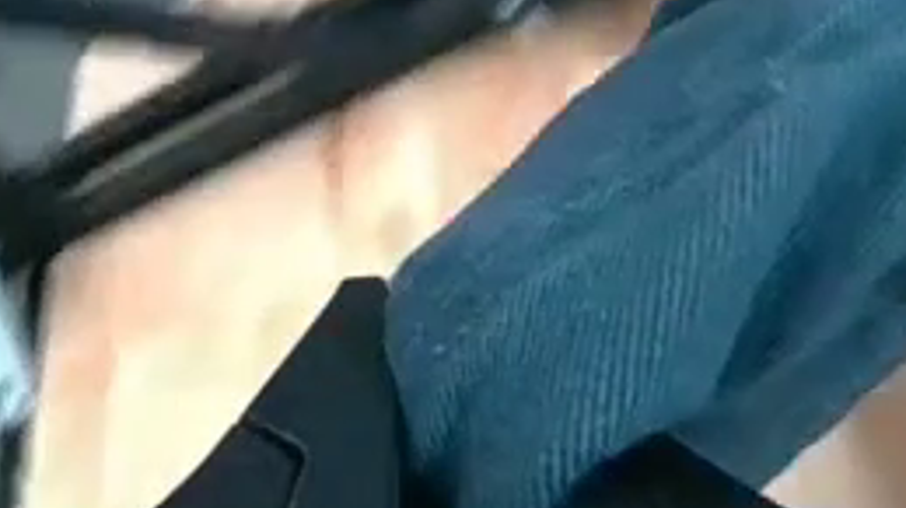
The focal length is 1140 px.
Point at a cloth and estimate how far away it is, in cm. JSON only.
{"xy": [827, 159], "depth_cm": 8.1}
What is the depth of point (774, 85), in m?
0.082
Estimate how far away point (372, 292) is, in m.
0.102
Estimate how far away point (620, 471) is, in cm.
6.8
